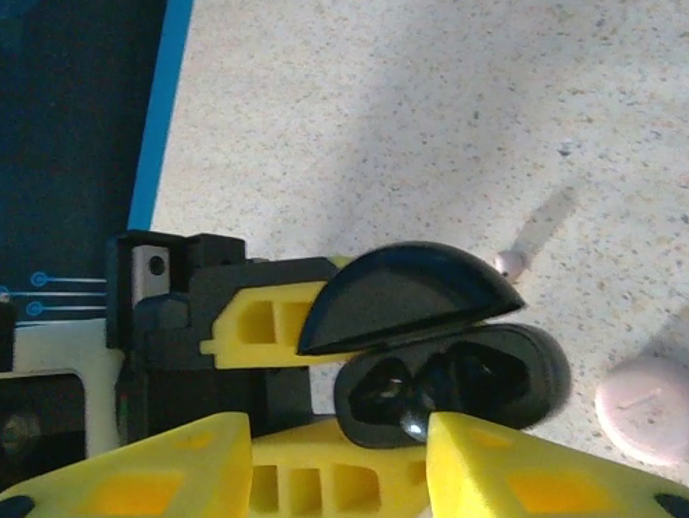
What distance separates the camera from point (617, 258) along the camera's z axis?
288 millimetres

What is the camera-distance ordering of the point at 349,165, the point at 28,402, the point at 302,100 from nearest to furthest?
1. the point at 28,402
2. the point at 349,165
3. the point at 302,100

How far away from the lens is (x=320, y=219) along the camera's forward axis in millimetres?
440

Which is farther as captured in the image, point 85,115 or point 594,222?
point 85,115

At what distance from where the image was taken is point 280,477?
0.407 ft

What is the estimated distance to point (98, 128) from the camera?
64.2 cm

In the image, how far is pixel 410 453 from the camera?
11.8 cm

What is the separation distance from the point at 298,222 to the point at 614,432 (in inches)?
11.05

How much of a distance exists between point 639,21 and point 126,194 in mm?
597

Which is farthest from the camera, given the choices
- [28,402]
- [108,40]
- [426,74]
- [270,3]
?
[108,40]

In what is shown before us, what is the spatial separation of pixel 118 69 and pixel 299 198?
1.142 feet

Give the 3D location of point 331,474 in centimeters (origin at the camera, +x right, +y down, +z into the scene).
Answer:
(-0.3, 4.8, 12.2)

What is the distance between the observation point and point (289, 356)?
13.0 cm

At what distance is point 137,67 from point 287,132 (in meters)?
0.302

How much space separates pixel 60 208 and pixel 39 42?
0.188m

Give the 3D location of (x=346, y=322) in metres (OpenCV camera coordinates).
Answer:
(0.000, 0.012, 0.105)

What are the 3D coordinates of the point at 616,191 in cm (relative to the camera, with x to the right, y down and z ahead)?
(14.5, -3.6, 29.0)

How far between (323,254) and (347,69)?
0.149 meters

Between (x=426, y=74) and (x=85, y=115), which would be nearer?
(x=426, y=74)

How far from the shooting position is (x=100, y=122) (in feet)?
2.105

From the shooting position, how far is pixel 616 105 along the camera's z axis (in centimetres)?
29.2

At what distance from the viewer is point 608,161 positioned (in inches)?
11.54

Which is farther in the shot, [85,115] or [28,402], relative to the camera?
[85,115]
